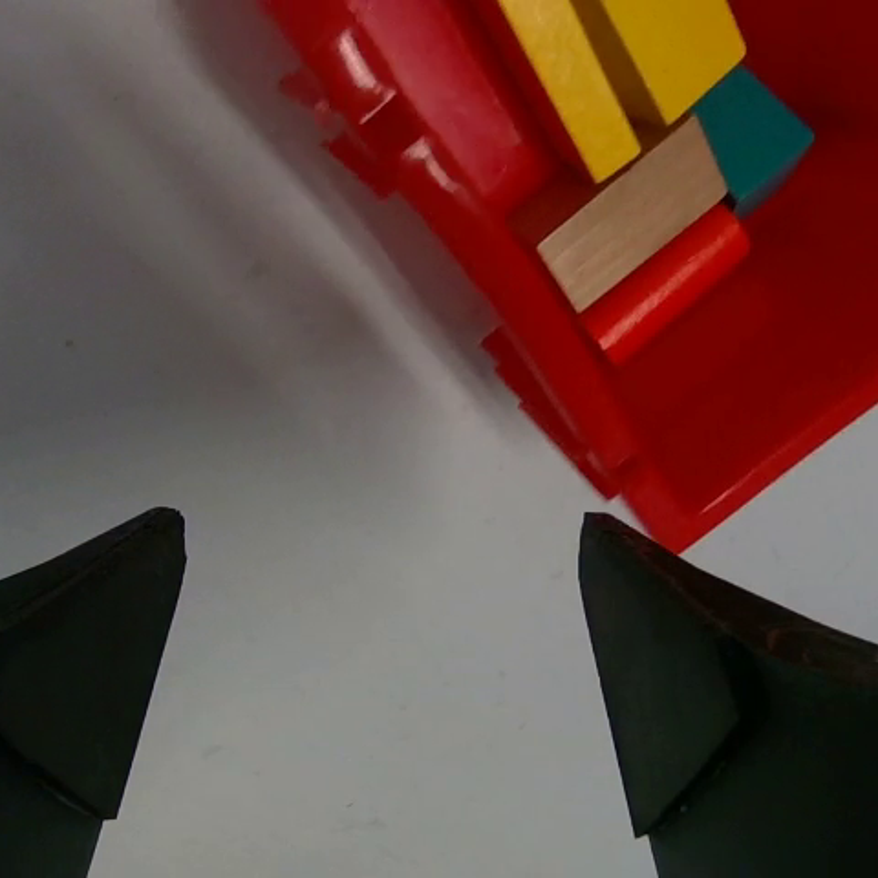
Suppose the planner mirrors the frame horizontally. Which side, left or right, holds the wood block seen at (593, 233)? Left.
Turn the image a quarter turn counterclockwise. Which of the wood block seen at (593, 233) or the small yellow block seen at (549, 32) would then be further right? The wood block.
